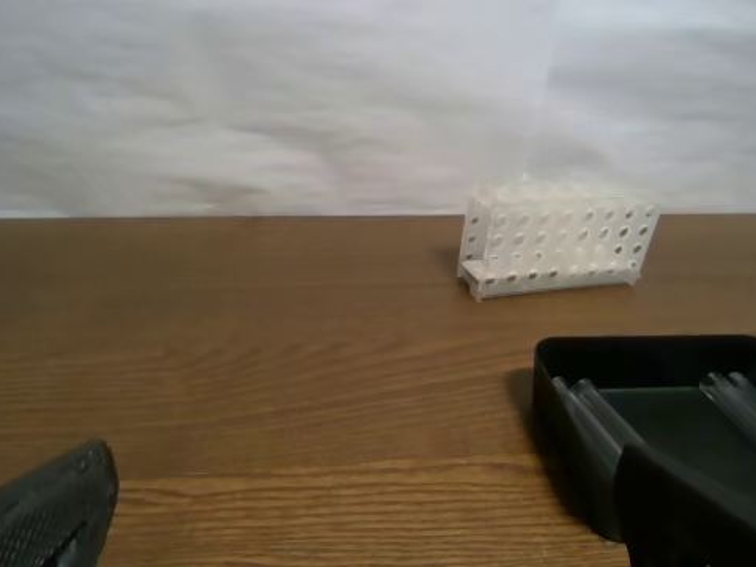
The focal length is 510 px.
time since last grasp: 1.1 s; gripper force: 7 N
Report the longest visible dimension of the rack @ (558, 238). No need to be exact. 7 inches
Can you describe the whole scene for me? A brown wood-grain table stands in front of a plain white backdrop. A white rack with rows of holes sits toward the back right, and a black tray holding some clear tubes is at the lower right. Dark gripper fingers show at the bottom corners.
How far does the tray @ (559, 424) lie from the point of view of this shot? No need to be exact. 12 inches
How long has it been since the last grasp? 1.1 s
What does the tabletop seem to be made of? It seems to be made of wood, or something with a wood-grain finish.
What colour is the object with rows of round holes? It is white.
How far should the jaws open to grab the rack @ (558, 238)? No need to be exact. 4 inches
